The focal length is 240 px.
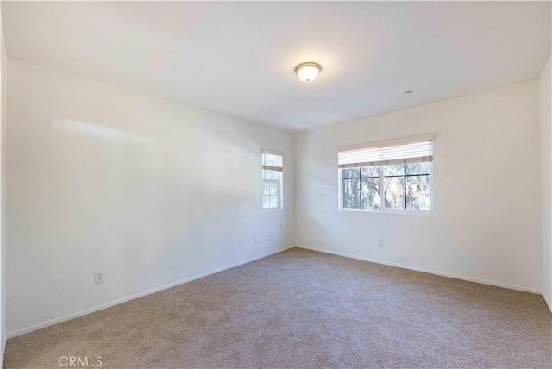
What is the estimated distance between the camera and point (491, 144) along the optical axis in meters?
3.12

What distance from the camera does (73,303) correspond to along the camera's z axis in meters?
2.47

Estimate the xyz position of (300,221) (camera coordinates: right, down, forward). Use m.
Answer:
(0.53, 0.78, 5.20)

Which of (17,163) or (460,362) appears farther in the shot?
(17,163)

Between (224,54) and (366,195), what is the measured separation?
10.8 ft

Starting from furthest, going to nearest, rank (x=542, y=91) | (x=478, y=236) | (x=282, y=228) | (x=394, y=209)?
(x=282, y=228)
(x=394, y=209)
(x=478, y=236)
(x=542, y=91)

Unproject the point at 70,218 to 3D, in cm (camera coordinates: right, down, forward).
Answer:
(-209, 35, 247)

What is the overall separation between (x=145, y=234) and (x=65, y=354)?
4.33 feet

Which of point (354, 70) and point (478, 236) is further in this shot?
point (478, 236)

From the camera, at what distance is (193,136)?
3.53 metres

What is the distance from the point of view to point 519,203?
294 centimetres

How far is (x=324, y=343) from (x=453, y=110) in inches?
134

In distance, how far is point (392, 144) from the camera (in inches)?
154

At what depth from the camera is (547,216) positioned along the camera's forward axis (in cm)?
259

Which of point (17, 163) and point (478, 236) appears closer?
point (17, 163)

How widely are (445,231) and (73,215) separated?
4.59 m

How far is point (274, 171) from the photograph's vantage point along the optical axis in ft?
15.9

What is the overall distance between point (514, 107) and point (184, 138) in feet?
13.9

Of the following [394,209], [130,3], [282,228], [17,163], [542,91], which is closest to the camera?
[130,3]

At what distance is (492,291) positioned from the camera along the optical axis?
291 centimetres

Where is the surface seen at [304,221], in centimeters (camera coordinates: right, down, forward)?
(61, 77, 512)

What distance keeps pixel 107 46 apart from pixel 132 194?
5.16 ft

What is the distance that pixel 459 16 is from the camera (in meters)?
1.75
